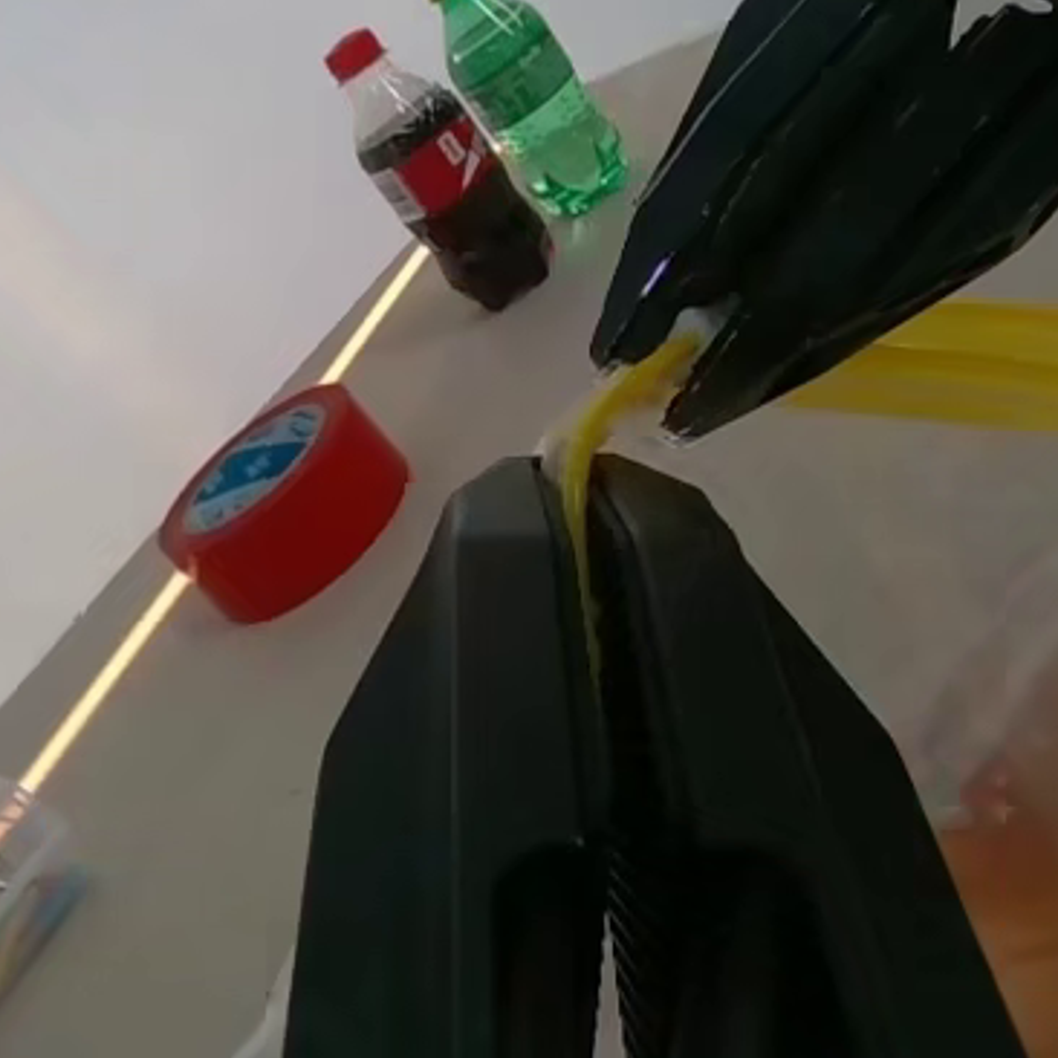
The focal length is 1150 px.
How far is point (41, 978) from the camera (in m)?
0.41
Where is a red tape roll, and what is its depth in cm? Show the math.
Pixel: (307, 484)
Edge pixels: (203, 590), (372, 420)
Size in pixels = √((372 − 203)² + (590 − 420)²) = 240 px
True size ≈ 11.1 cm
Distance from the camera = focal length × true size / size in pixels = 1150 × 11.1 / 240 = 53.2 cm
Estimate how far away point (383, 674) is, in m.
0.07
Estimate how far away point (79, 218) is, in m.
0.88
